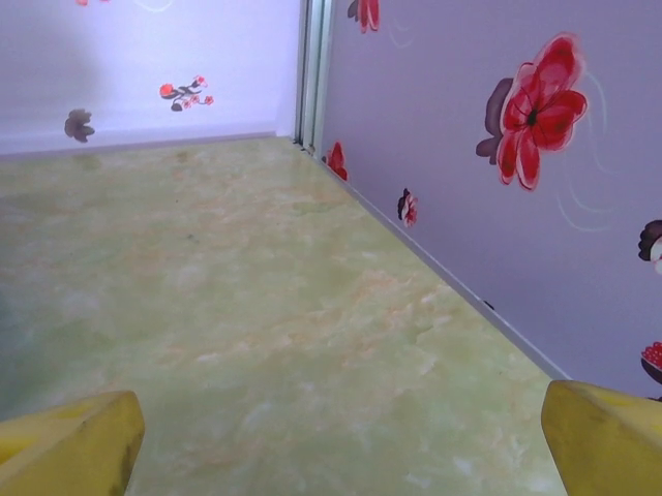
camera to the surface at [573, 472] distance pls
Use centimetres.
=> 8.2 cm.
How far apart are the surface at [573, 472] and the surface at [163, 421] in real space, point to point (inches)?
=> 8.3 in.
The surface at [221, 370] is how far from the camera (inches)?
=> 10.1 in.
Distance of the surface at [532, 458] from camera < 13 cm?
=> No.
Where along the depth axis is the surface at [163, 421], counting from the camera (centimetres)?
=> 22.6 cm.
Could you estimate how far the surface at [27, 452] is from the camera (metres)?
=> 0.066 m.
